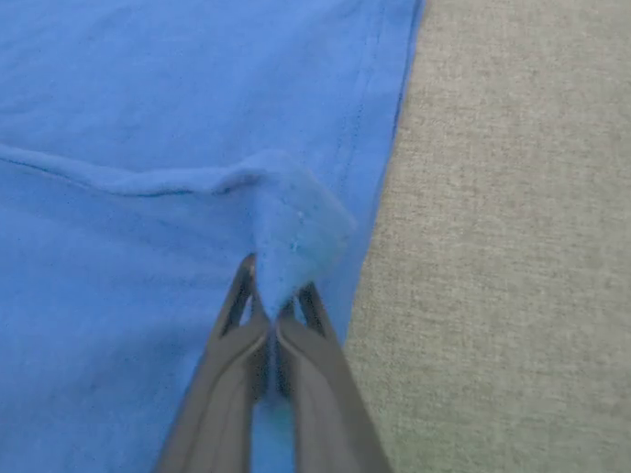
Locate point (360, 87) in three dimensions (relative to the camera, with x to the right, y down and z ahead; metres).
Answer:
(0.018, -0.058, 0.176)

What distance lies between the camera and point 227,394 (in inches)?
2.74

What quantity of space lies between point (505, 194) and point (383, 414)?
0.08 metres

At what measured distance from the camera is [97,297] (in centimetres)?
12.7

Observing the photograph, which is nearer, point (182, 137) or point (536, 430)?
point (536, 430)

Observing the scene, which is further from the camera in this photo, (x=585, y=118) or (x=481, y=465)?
(x=585, y=118)

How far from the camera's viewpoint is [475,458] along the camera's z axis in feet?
0.40

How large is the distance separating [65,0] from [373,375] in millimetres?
224

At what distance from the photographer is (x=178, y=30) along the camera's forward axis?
19.4 cm

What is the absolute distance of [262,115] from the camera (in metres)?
0.17

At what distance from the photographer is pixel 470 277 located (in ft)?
0.47

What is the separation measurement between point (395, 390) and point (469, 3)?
0.18 m

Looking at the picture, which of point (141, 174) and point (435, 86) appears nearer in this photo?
point (141, 174)

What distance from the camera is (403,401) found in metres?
0.13

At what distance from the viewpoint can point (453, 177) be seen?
160 mm

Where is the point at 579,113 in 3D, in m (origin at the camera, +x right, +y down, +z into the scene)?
(0.100, -0.047, 0.177)

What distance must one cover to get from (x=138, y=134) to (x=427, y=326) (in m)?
0.12

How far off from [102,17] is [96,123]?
7.1cm

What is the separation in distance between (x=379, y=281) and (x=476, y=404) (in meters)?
0.04

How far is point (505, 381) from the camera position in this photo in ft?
0.43

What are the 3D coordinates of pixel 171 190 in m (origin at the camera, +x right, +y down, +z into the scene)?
(-0.045, -0.014, 0.137)
